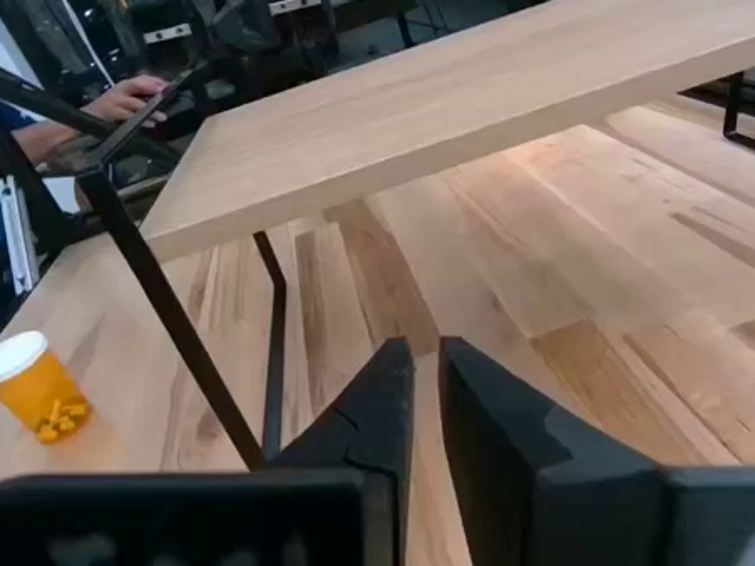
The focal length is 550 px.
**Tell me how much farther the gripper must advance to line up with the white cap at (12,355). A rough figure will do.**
0.20 meters

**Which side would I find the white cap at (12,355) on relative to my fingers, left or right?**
Left

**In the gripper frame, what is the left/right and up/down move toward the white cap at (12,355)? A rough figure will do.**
Left 0.24 meters and down 0.12 meters

